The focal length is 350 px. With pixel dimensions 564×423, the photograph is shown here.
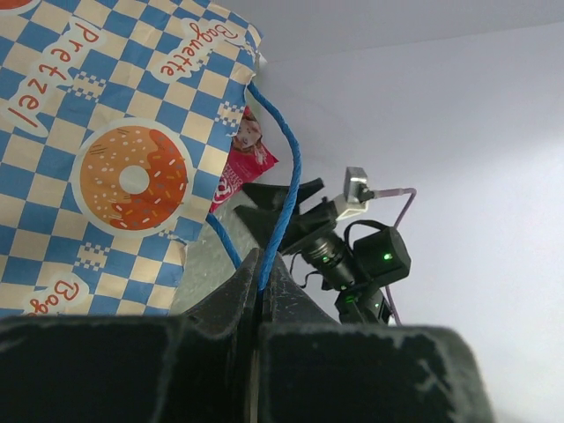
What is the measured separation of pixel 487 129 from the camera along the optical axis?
72.8 centimetres

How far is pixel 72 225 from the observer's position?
0.17 meters

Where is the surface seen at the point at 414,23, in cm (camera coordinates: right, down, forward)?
(27.0, -38.5, 69.0)

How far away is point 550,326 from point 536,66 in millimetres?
548

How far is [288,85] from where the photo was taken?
89.1cm

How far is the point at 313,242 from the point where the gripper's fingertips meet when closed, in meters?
0.32

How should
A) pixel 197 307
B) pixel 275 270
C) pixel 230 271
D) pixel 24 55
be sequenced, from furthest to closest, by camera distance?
1. pixel 230 271
2. pixel 24 55
3. pixel 275 270
4. pixel 197 307

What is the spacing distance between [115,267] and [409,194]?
0.74 m

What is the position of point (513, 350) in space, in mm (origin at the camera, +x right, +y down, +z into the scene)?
(531, 312, 780)

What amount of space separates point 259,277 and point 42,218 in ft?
0.41

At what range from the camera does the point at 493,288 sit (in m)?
0.77

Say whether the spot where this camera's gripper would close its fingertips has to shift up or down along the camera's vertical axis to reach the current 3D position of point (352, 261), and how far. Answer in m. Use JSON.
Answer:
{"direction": "down", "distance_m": 0.049}

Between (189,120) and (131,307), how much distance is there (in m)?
0.11

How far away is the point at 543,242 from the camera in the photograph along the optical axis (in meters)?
0.72

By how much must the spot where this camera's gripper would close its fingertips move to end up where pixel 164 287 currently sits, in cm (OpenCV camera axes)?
(-6.7, 2.2, 4.3)

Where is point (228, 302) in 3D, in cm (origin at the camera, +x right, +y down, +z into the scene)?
(-1.3, 2.3, 8.8)

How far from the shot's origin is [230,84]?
0.19m

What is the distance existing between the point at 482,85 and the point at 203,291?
719mm

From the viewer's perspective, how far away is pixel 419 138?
786mm

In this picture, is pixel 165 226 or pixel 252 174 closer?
pixel 165 226

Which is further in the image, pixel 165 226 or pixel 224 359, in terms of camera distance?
pixel 165 226

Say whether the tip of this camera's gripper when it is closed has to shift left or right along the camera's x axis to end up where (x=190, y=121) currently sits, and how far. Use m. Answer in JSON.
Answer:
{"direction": "left", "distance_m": 0.049}

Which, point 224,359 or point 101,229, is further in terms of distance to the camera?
point 101,229

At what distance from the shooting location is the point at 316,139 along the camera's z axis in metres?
0.88

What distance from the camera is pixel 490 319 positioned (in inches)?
30.96

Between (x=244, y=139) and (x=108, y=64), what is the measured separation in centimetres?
52.1

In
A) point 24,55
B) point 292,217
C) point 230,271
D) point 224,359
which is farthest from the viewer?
point 230,271
